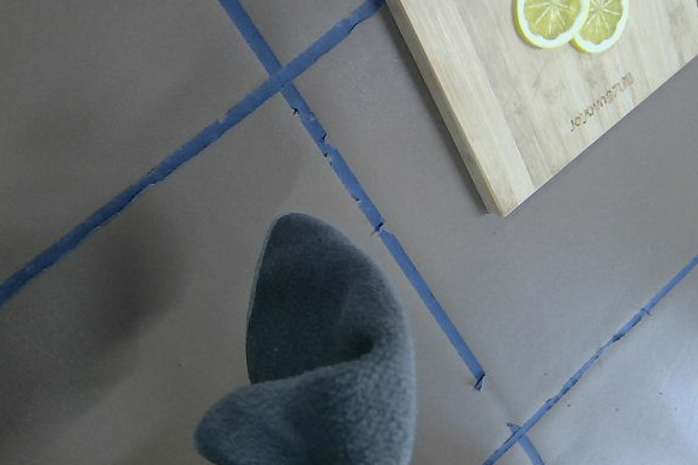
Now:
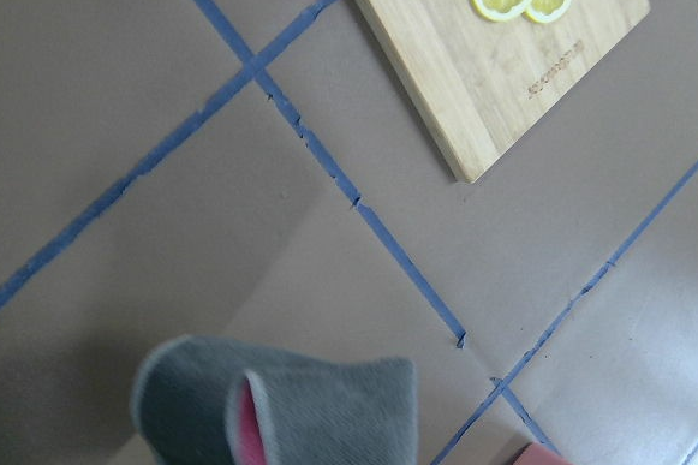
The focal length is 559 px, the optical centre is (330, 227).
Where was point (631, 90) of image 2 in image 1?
[679, 130]
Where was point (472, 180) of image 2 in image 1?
[505, 213]
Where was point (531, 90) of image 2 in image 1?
[574, 123]
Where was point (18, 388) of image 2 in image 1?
[6, 399]
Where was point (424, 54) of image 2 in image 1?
[462, 77]
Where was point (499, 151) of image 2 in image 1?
[535, 185]
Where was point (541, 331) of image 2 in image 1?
[565, 378]
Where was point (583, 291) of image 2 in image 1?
[614, 338]
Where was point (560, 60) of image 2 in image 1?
[607, 93]
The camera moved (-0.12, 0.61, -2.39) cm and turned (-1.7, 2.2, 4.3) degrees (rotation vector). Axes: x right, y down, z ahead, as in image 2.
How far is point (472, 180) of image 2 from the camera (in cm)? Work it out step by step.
Same point in image 1: (505, 213)
Lens distortion: small
Without the rotation = (505, 213) rotated by (1.7, -2.2, -4.3) degrees = (480, 184)
Parallax in x = 480 - 472 = 8 px, too small to triangulate
Estimated depth ≈ 45.4 cm
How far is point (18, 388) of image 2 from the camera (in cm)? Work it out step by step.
Same point in image 1: (6, 399)
Lens distortion: small
Without the rotation = (6, 399) rotated by (1.7, -2.2, -4.3) degrees = (-7, 410)
Parallax in x = -7 - 18 = -25 px
Pixels from centre = -7 - 330 = -337 px
Depth = (focal length * move right - pixels from centre * move ahead) / parallax = (559 * (-0.12) - (-337) * (-2.39)) / (-25) = (-67.08 - 805.43) / (-25) = -872.51 / (-25) = 34.9 cm
